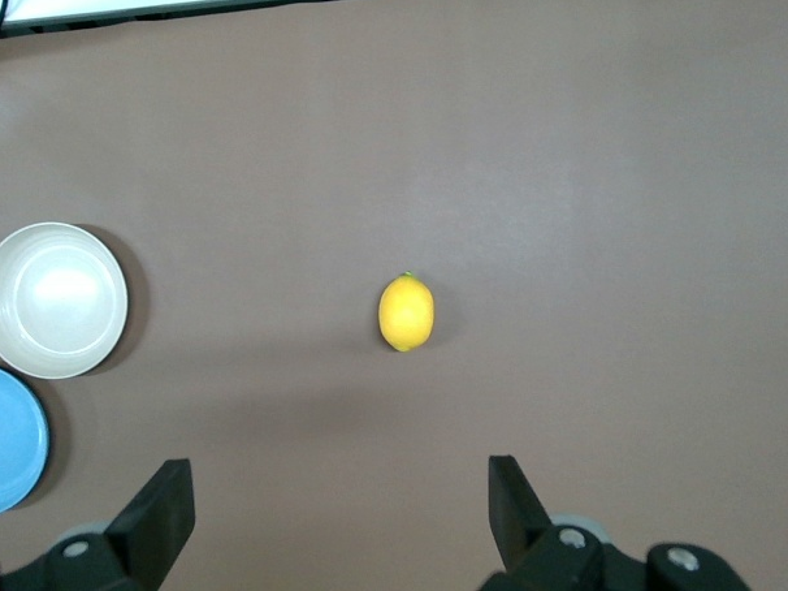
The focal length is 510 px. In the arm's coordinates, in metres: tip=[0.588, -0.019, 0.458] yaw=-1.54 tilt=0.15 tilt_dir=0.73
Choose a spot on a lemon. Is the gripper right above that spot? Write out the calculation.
Lemon: at (407, 310)
Going straight down, the gripper lands at: (397, 332)
Gap right in the image: about 0.012 m
Gap up in the image: about 0.025 m
Image right, in the arm's axes = (cos(yaw), sin(yaw)) = (cos(-1.54), sin(-1.54)) = (0.031, -1.000)
Image up, in the arm's axes = (-sin(yaw), cos(yaw)) = (1.000, 0.031)
Move = gap right * image right + gap up * image up = 0.012 * (0.031, -1.000) + 0.025 * (1.000, 0.031) = (0.025, -0.011) m
New position = tip + move = (0.588, -0.019) + (0.025, -0.011) = (0.613, -0.030) m
Length of the move = sqrt(0.025^2 + (-0.011)^2) = 0.027 m
Lined up (within 0.02 m)? 0.027 >= 0.02, so no
